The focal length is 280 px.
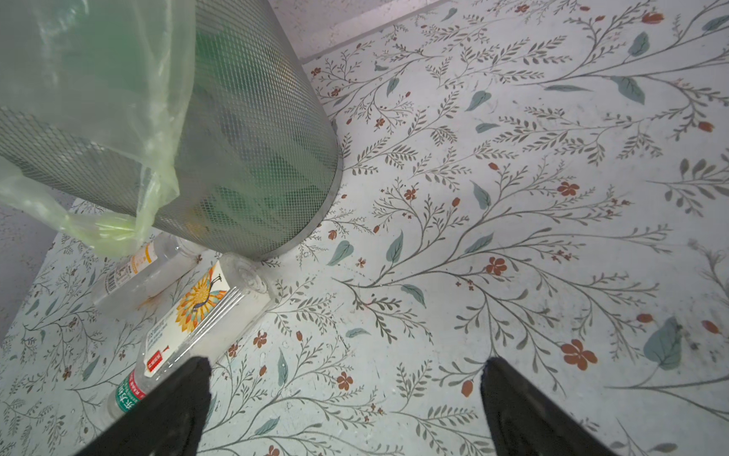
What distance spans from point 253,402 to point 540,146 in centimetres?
36.4

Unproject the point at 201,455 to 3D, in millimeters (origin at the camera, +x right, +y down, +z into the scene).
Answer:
(-159, 206, 274)

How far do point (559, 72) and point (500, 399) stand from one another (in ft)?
1.113

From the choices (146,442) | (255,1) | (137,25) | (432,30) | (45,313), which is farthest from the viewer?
(45,313)

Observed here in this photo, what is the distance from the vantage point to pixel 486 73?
337 millimetres

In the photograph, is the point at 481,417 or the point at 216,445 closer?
the point at 481,417

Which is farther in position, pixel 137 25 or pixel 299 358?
pixel 299 358

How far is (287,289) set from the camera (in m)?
0.314

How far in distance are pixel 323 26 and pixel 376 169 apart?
0.321 m

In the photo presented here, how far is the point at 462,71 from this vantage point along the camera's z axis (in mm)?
351

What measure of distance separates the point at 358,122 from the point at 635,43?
0.295 metres

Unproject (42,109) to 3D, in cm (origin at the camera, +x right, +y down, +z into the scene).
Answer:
(-14.2, -4.9, 11.3)

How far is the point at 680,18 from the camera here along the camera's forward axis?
28.3 cm

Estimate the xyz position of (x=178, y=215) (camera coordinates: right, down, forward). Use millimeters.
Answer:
(-157, -10, 228)

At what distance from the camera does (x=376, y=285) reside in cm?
28.1

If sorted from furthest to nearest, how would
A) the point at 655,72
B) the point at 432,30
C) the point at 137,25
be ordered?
1. the point at 432,30
2. the point at 655,72
3. the point at 137,25

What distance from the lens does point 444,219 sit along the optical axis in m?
0.285

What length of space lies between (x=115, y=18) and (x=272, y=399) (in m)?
0.288

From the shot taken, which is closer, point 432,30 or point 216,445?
point 216,445

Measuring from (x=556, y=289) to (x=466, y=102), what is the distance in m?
0.209

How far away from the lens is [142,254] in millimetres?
335

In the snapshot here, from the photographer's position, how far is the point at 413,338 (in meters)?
0.253

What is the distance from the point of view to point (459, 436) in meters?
0.217
